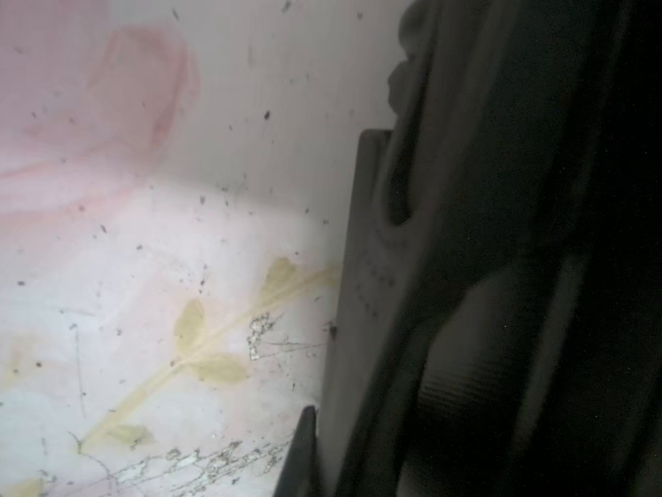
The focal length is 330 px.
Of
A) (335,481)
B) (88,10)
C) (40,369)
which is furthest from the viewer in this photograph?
(40,369)

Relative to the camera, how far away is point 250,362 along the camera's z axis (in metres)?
0.166

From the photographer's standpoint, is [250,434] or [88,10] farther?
[250,434]

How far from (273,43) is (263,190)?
0.054 m

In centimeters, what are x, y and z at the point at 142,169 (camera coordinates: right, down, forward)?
(-7.3, -2.9, 12.7)

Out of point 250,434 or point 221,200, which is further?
point 250,434

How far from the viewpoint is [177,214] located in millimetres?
135

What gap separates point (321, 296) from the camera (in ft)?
0.546

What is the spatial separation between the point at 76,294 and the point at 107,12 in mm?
99

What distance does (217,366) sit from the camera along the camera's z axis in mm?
161

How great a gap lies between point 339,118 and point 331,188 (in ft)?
0.094

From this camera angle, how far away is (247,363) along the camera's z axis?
0.165 m

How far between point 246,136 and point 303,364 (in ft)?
0.360

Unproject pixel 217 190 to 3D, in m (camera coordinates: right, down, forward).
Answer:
(-0.047, -0.023, 0.137)

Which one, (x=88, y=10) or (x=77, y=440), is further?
(x=77, y=440)

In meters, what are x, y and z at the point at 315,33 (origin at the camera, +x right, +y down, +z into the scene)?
(-0.006, -0.081, 0.131)

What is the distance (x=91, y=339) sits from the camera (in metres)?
0.140

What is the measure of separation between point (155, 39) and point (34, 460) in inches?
6.86

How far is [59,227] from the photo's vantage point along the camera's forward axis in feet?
0.410

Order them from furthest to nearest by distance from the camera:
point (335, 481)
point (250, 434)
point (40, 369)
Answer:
point (250, 434)
point (40, 369)
point (335, 481)

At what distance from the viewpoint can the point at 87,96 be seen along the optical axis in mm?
116

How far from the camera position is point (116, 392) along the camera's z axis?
0.492 ft

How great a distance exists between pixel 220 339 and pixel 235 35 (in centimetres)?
12.2
